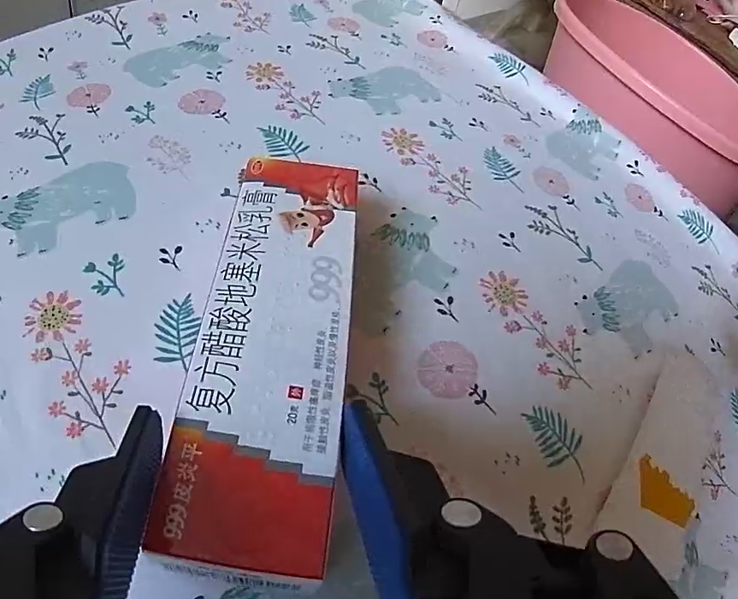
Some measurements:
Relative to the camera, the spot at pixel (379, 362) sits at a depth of 0.171 m.
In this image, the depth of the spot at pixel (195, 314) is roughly 0.164 m.
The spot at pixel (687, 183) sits 0.310 m from the camera.
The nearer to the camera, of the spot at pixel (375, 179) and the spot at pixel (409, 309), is the spot at pixel (409, 309).
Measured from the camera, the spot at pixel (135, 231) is 0.178 m away.
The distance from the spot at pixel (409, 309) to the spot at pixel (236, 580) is 0.107 m.
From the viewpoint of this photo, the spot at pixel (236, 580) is 0.118 m away.
